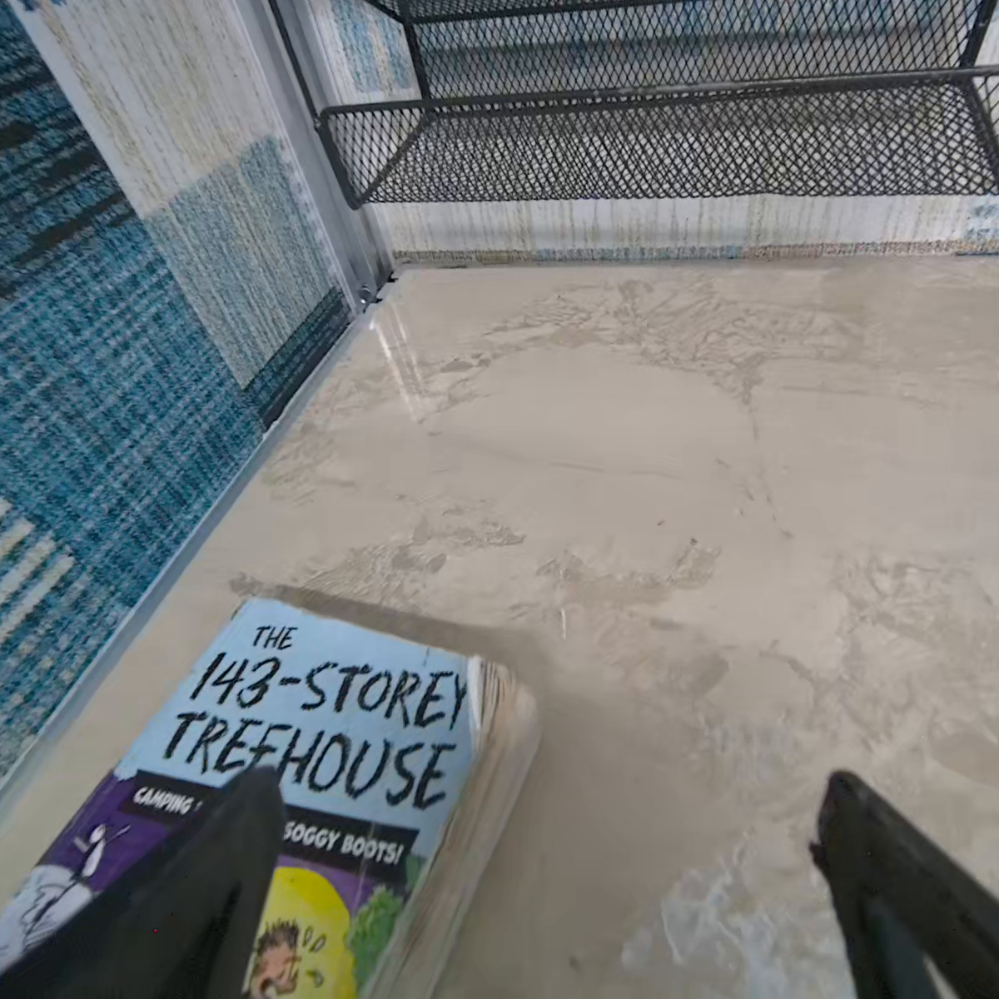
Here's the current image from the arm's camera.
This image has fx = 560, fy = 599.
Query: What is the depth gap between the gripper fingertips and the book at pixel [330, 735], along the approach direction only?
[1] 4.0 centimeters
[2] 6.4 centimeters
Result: 2
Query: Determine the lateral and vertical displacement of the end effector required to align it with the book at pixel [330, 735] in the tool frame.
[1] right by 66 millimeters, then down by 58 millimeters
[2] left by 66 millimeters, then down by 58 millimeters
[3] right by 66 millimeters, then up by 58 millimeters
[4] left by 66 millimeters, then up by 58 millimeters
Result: 2
